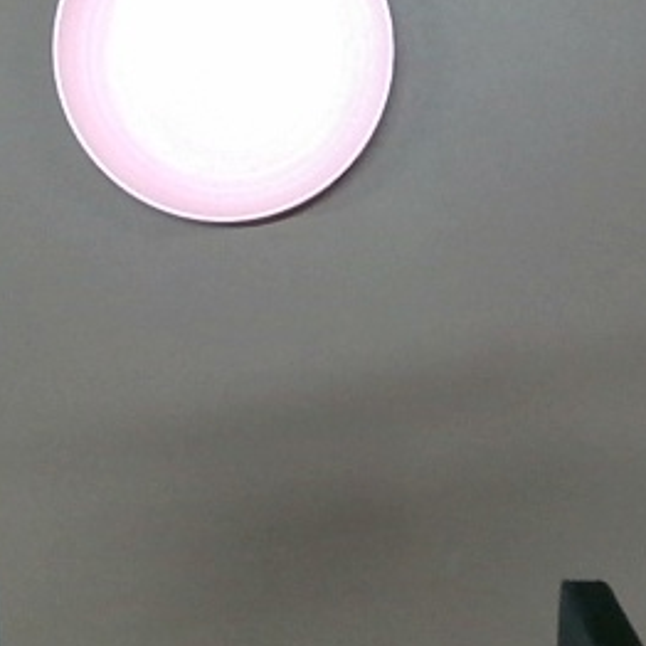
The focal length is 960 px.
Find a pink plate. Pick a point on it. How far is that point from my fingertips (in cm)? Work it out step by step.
Where the fingertips would meet: at (280, 598), depth ≈ 16.4 cm
Pink plate: at (223, 48), depth ≈ 56.5 cm
Ahead = object depth − fingertip depth = 56.5 − 16.4 = 40.1 cm
Right of the fingertips ≈ -5.9 cm
Down from the fingertips ≈ -17.4 cm
Distance = √(ahead² + right² + down²) = √(40.1² + (-5.9)² + (-17.4)²) = 44.1 cm
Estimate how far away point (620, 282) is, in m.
0.58
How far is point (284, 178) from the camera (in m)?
0.56
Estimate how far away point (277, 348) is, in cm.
58.3
